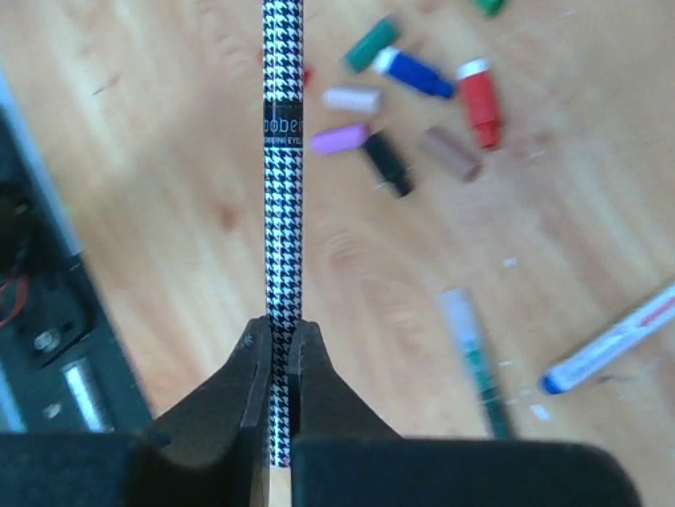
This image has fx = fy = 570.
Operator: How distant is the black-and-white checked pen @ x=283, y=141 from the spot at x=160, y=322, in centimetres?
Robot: About 26.3 cm apart.
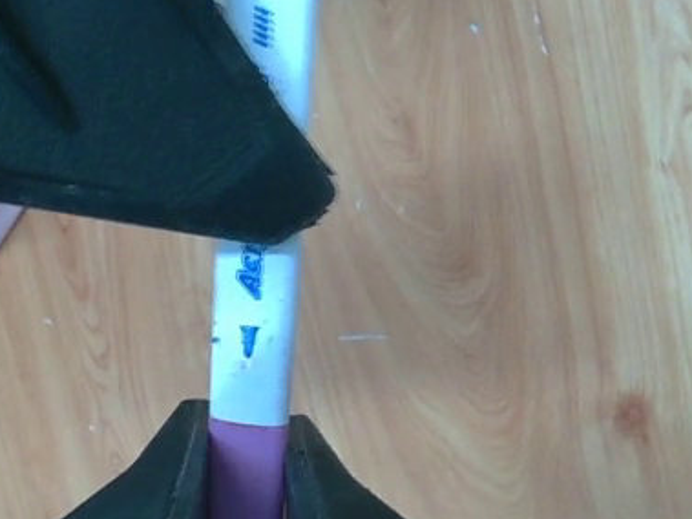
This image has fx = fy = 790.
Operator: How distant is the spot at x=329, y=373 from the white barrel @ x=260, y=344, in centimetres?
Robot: About 22.2 cm apart.
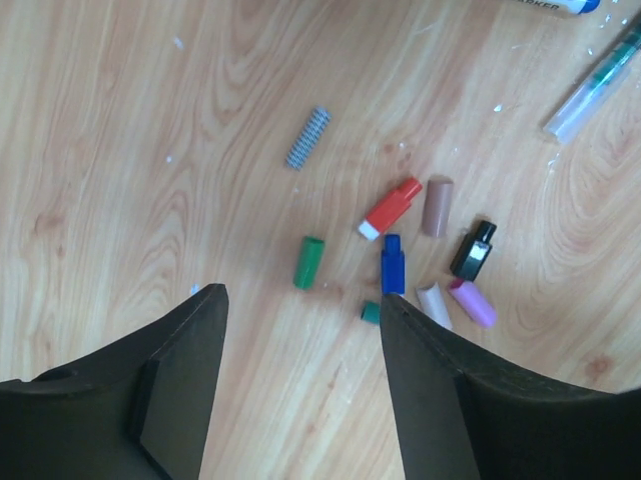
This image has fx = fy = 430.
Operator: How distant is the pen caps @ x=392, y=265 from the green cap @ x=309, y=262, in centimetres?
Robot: About 4.6 cm apart.
